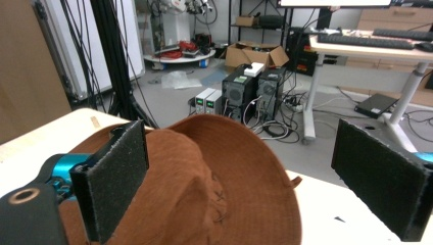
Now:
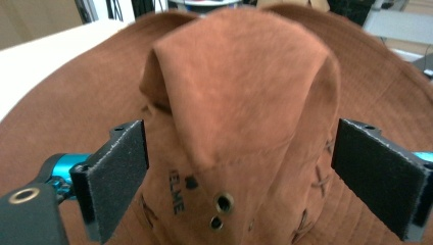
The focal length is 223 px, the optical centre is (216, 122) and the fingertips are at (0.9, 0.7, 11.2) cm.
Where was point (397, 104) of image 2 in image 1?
[268, 184]
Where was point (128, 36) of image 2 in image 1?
[105, 133]
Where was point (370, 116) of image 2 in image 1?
[253, 193]
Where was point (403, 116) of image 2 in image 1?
[270, 193]
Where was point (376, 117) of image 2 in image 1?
[256, 193]
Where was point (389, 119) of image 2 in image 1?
[263, 195]
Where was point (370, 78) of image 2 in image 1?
[256, 164]
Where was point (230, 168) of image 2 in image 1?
out of view
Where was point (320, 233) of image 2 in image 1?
out of view
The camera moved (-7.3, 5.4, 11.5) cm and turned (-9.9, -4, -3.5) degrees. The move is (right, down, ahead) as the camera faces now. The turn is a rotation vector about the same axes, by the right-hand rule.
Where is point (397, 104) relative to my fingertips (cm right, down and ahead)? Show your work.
In image 1: (268, 184)
Lens distortion: small
With the camera's turn undone = (268, 184) rotated by (9.9, 4, 3.5) degrees = (280, 148)
Parallax in x = 280 − 397 = -117 px
Pixels from centre = 280 − 216 = 64 px
Depth = (focal length × move right − pixels from centre × move ahead) ÷ parallax = (223 × (-7.3) − 64 × 11.5) ÷ (-117) = (-1627.9 − 736) ÷ (-117) = -2363.9 ÷ (-117) = 20.2 cm
Right of the camera ≈ 16.6 cm
Down from the camera ≈ -1.6 cm
Offset = (right, down, depth) − fingertips = (16.6, -1.6, 20.2) − (0.9, 0.7, 11.2) = (15.7, -2.3, 9.0) cm
If I closed now, would that point be between the fingertips? no
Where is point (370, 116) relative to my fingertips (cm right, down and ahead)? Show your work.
In image 1: (253, 193)
Lens distortion: small
With the camera's turn undone = (253, 193) rotated by (9.9, 4, 3.5) degrees = (264, 156)
Parallax in x = 264 − 370 = -106 px
Pixels from centre = 264 − 216 = 48 px
Depth = (focal length × move right − pixels from centre × move ahead) ÷ parallax = (223 × (-7.3) − 48 × 11.5) ÷ (-106) = (-1627.9 − 552) ÷ (-106) = -2179.9 ÷ (-106) = 20.6 cm
Right of the camera ≈ 14.4 cm
Down from the camera ≈ -0.5 cm
Offset = (right, down, depth) − fingertips = (14.4, -0.5, 20.6) − (0.9, 0.7, 11.2) = (13.5, -1.2, 9.4) cm
If I closed now, would that point be between the fingertips? no
